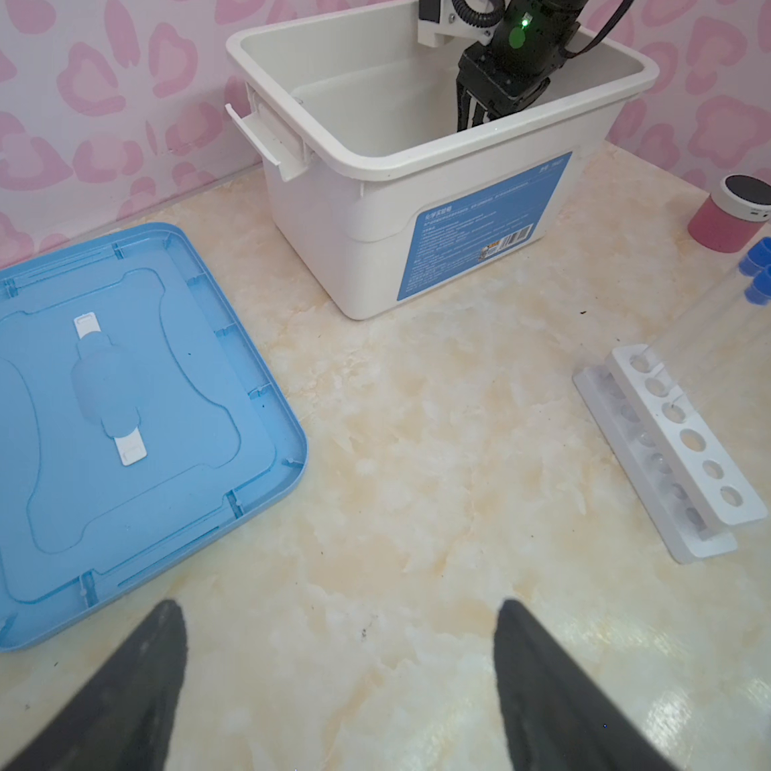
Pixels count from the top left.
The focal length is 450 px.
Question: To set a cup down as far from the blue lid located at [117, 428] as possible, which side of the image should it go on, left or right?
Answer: right

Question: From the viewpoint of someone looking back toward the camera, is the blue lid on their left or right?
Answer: right

